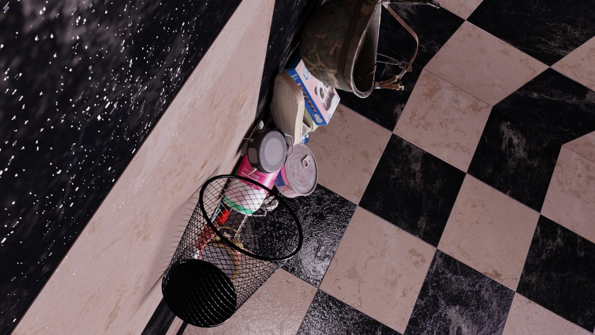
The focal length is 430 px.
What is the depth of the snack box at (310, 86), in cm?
92.3
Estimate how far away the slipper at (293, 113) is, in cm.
89.7
